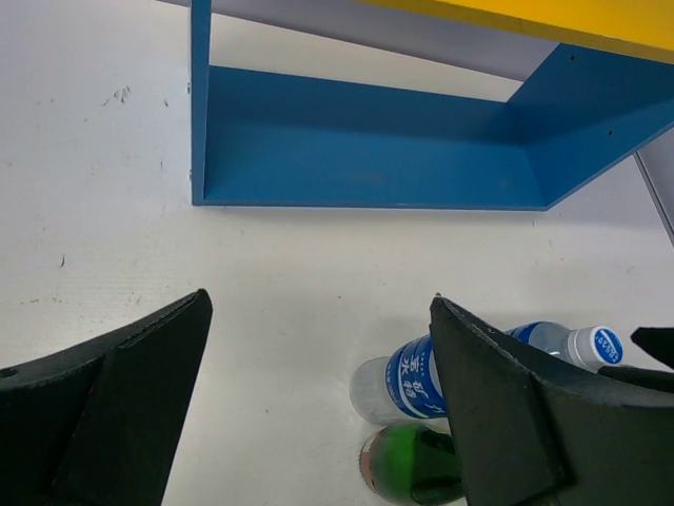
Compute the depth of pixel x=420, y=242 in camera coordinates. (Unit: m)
0.523

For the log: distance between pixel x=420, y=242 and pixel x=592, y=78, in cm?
31.5

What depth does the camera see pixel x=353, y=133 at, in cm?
54.5

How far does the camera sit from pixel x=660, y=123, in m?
0.460

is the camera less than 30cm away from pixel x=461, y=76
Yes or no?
No

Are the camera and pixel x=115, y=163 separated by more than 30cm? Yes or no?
Yes

